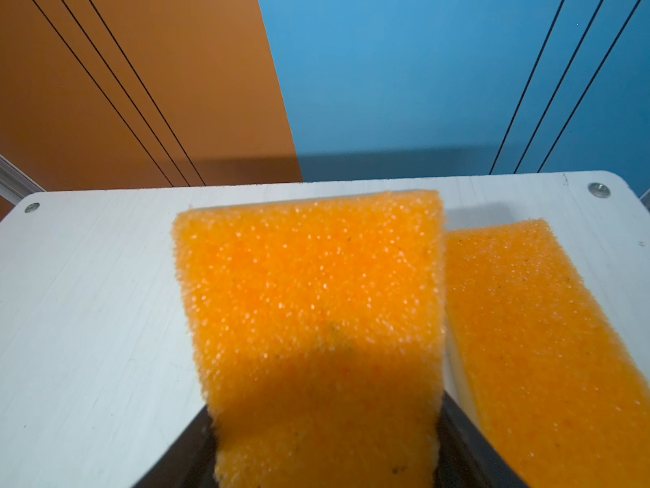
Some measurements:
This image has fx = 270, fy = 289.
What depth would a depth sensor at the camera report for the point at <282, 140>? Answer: About 0.446 m.
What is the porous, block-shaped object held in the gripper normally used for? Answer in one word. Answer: Cleaning
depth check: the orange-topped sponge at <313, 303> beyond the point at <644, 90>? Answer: No.
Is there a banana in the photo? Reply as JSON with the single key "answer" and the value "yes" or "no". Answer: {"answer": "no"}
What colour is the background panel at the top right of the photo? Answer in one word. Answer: Blue
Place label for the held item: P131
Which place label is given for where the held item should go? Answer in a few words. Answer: P131
